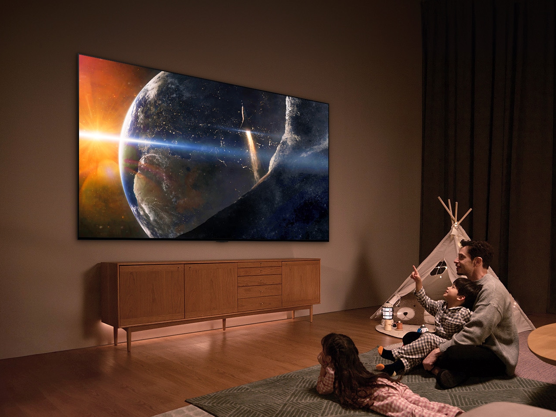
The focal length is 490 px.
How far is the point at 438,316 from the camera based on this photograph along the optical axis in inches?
111

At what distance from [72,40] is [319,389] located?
2930mm

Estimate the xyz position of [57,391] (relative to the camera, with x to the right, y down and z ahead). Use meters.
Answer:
(-1.13, 0.94, 2.52)

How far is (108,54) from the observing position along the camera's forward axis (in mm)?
3707

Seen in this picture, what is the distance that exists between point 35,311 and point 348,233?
3195 mm

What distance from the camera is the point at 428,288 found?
461 cm

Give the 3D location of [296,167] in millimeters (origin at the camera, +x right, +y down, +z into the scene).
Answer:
(179, -407, 4838)

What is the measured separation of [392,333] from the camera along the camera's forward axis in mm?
4003

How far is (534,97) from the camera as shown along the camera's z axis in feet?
16.8

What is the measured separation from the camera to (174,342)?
3681 millimetres

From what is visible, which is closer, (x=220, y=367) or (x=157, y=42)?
(x=220, y=367)

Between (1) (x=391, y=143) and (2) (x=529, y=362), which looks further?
(1) (x=391, y=143)

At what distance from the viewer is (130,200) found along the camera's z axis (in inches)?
148

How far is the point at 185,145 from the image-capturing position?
160 inches

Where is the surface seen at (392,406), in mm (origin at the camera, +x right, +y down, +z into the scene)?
(494, 859, 2111)

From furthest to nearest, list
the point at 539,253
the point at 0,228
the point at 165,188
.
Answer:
the point at 539,253, the point at 165,188, the point at 0,228

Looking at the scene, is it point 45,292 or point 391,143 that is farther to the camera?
point 391,143

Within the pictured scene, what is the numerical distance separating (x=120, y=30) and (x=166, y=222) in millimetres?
1526

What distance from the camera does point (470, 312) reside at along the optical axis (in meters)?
2.73

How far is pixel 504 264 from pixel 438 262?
125 centimetres

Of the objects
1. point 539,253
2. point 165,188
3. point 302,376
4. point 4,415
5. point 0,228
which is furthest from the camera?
point 539,253

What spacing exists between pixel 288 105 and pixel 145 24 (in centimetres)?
154

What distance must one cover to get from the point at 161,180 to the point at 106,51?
1045 mm
